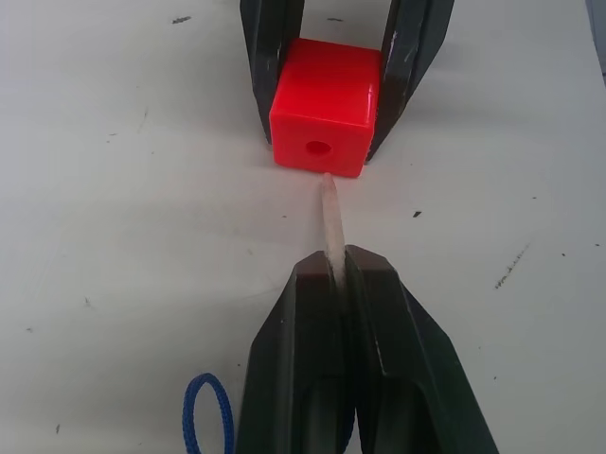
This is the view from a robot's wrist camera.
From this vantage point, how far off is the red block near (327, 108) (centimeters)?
10.2 centimeters
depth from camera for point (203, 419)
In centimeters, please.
9.9 centimeters
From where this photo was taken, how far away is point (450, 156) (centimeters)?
12.7 centimeters
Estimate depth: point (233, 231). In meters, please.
0.118 meters
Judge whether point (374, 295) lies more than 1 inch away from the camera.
yes
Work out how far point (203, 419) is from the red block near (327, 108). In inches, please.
3.6 inches
